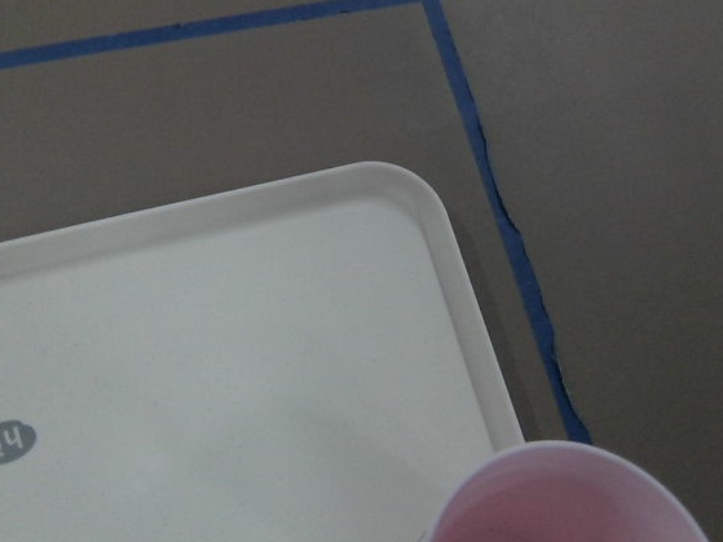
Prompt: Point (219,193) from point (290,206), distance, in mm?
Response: 35 mm.

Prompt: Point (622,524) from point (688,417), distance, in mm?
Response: 108 mm.

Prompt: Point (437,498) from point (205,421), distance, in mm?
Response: 101 mm.

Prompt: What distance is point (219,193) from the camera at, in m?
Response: 0.286 m.

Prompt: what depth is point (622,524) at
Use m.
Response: 0.180 m.

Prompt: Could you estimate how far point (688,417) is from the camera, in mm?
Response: 264 mm.

